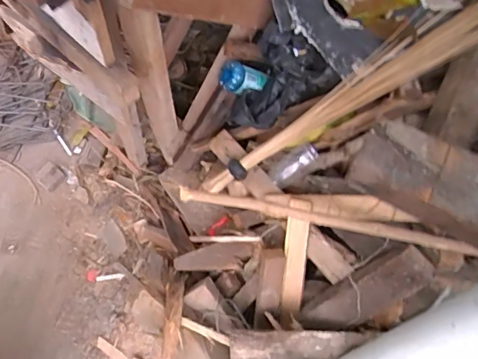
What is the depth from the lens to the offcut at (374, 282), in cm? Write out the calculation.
Opposite edges: (305, 327), (426, 257)
True size parallel to the image plane ≈ 24.6 cm
Size in the image = √((426 - 305)² + (327 - 257)²) = 140 px
Focal length ≈ 450 px
Depth = focal length · true size / size in the image = 450 · 24.6 / 140 = 79.1 cm
